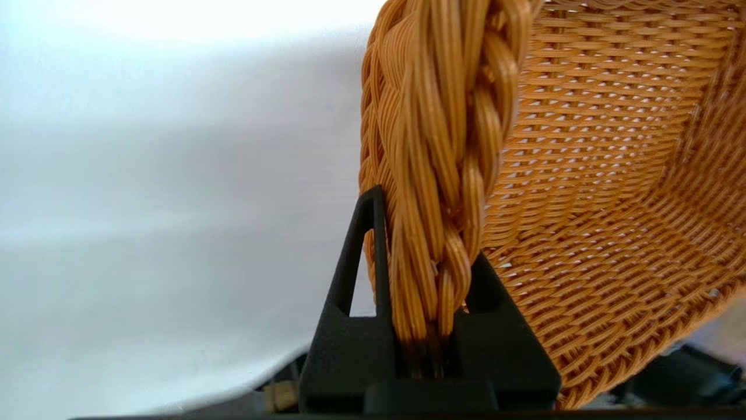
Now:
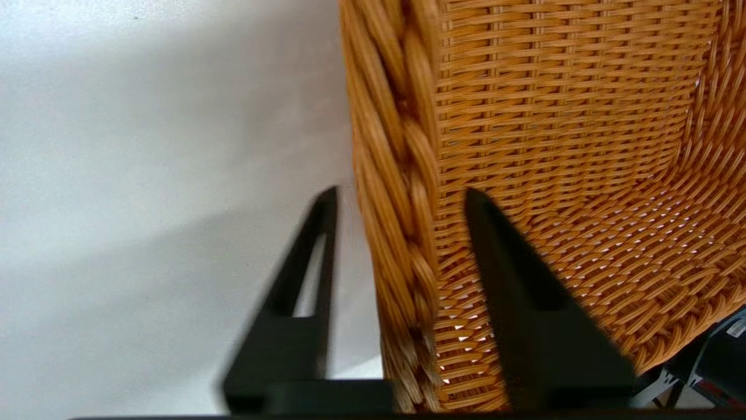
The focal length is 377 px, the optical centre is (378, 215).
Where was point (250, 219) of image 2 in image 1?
[301, 104]
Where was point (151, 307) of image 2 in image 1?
[226, 146]
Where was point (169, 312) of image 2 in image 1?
[235, 155]
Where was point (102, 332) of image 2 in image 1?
[192, 153]
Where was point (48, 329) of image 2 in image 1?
[163, 137]
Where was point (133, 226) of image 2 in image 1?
[233, 84]
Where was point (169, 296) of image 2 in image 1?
[238, 142]
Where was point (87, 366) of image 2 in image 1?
[175, 175]
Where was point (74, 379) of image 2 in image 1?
[164, 182]
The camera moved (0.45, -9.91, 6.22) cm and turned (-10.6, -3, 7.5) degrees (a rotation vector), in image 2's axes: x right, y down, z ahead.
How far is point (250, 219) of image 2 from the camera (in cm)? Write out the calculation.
Same point in image 1: (301, 104)
Lens distortion: small
With the camera's turn undone = (301, 104) rotated by (10.6, 3, -7.5) degrees = (297, 36)
Disparity in y = 36 - 219 = -183 px
Pixels from centre = 36 - 215 = -179 px
Depth = (focal length * move down - pixels from centre * move ahead) / disparity = (377 * (-9.91) - (-179) * 6.22) / (-183) = (-3736.07 - (-1113.38)) / (-183) = -2622.69 / (-183) = 14.3 cm
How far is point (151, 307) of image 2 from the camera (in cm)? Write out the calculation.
Same point in image 1: (226, 146)
Lens distortion: small
With the camera's turn undone = (226, 146) rotated by (10.6, 3, -7.5) degrees = (229, 93)
Disparity in y = 93 - 307 = -214 px
Pixels from centre = 93 - 215 = -122 px
Depth = (focal length * move down - pixels from centre * move ahead) / disparity = (377 * (-9.91) - (-122) * 6.22) / (-214) = (-3736.07 - (-758.84)) / (-214) = -2977.23 / (-214) = 13.9 cm
